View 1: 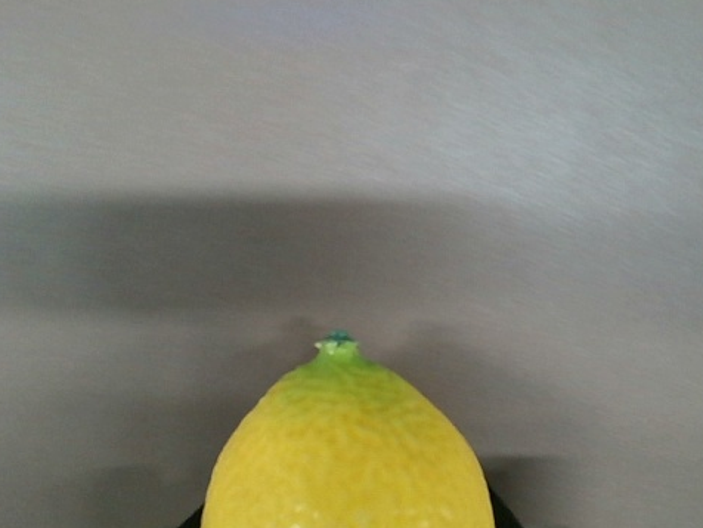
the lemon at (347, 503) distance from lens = 10 cm.
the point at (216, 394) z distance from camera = 15 cm.
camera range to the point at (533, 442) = 15 cm.
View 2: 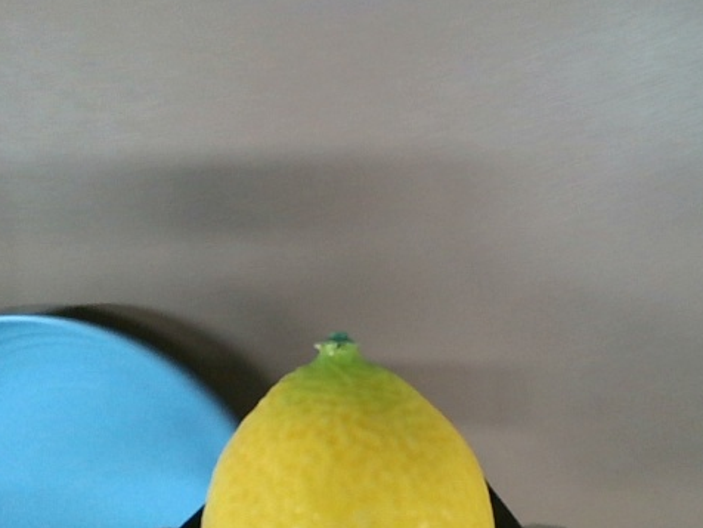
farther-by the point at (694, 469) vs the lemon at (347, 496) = 13 cm.
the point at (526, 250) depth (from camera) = 22 cm.
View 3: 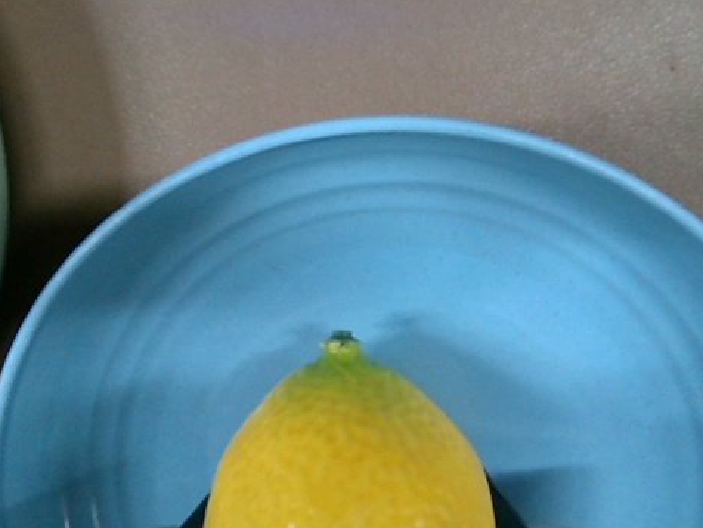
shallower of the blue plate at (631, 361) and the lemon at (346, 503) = The lemon.
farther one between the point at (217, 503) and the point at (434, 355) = The point at (434, 355).
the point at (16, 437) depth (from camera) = 14 cm.
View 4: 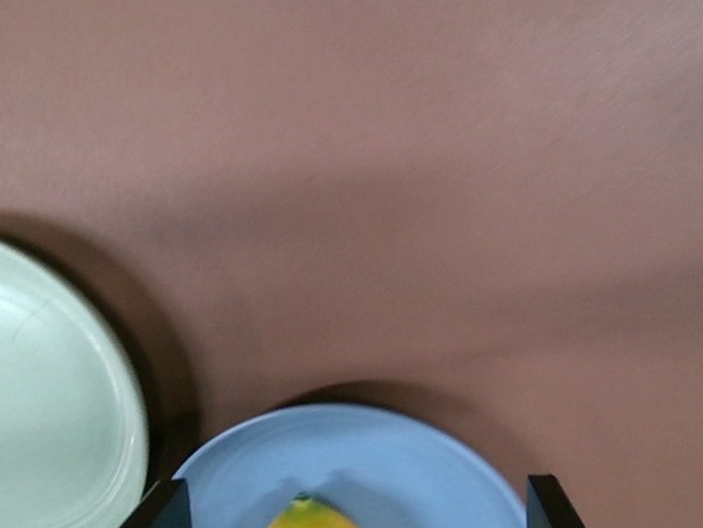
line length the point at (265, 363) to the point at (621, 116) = 20 cm.
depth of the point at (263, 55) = 25 cm.
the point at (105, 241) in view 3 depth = 13 cm.
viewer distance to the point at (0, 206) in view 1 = 15 cm.
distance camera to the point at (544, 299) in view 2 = 22 cm.
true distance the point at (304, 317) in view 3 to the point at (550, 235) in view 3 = 6 cm.
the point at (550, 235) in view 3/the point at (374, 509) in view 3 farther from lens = The point at (550, 235) in view 3.
